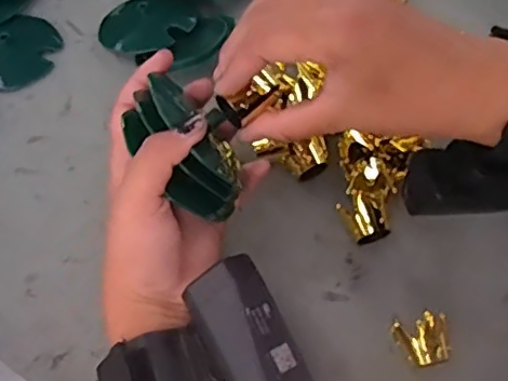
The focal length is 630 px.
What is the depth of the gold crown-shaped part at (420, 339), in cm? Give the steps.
Edge pixels: (393, 339), (446, 323)
Real size ≈ 2.9 cm
Apparent size = √((446 - 393)² + (339 - 323)²) = 55 px
Depth = focal length × real size / apparent size = 630 × 2.9 / 55 = 33.2 cm
